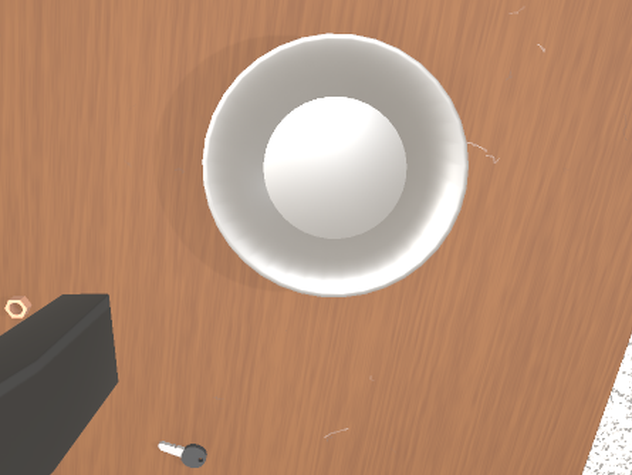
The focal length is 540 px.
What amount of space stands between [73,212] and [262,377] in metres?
0.168

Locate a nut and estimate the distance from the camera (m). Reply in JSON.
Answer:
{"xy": [14, 309], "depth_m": 0.370}

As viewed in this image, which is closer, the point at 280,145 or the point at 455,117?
the point at 455,117

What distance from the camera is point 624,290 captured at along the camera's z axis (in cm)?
36.3

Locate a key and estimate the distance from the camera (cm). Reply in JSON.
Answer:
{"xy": [186, 452], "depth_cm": 40.0}

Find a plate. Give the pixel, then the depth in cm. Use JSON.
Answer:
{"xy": [335, 165], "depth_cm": 33.7}

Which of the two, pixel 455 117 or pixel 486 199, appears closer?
pixel 455 117

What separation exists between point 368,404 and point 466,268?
0.122 metres

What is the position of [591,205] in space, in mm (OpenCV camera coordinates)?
(178, -21, 346)

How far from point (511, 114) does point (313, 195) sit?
0.132 m

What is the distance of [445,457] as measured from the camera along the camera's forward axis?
0.404 meters

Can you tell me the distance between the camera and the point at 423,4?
31.3cm

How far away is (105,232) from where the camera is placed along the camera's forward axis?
1.166 ft

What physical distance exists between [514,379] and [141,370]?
26.5cm

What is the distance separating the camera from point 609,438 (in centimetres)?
126.3

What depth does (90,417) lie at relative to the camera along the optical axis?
0.102 meters

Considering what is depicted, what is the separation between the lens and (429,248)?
33.7 cm

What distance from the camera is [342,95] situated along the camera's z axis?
1.063 ft

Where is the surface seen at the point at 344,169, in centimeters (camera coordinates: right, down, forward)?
(1.8, -4.2, 33.7)
